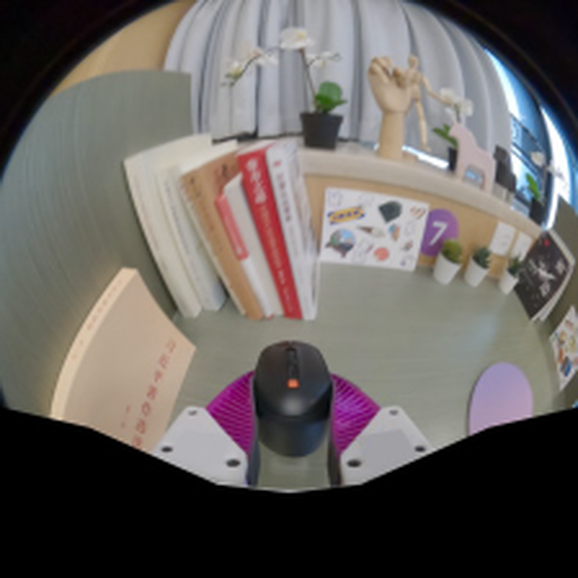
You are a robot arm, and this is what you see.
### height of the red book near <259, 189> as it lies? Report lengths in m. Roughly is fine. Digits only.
0.24

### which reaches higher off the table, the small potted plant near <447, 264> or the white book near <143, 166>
white book

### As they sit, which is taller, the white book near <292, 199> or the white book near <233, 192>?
white book near <292, 199>

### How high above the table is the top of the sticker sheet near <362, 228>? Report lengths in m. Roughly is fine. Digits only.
0.14

